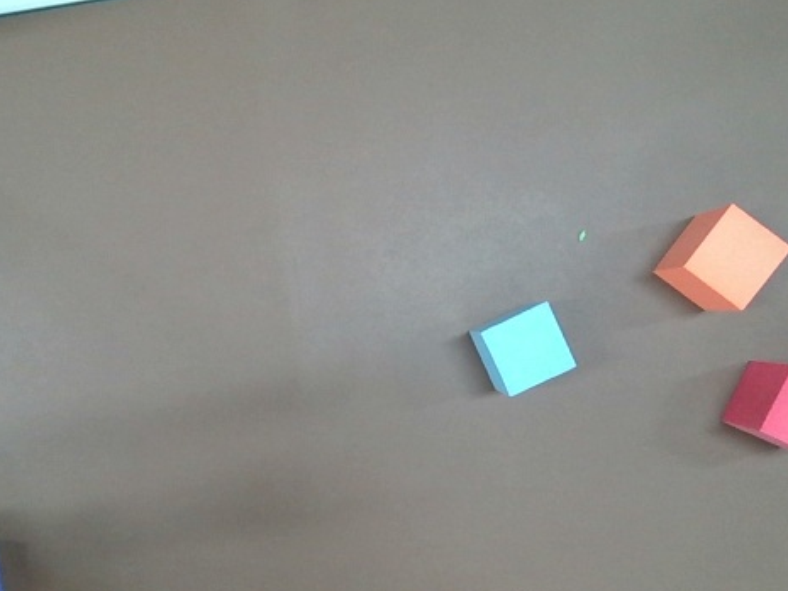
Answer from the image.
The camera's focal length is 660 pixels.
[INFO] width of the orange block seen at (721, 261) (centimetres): 7.7
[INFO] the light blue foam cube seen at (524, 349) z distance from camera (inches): 20.4
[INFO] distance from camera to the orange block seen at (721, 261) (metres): 0.514
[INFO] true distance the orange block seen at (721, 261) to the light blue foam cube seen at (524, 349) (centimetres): 17.0
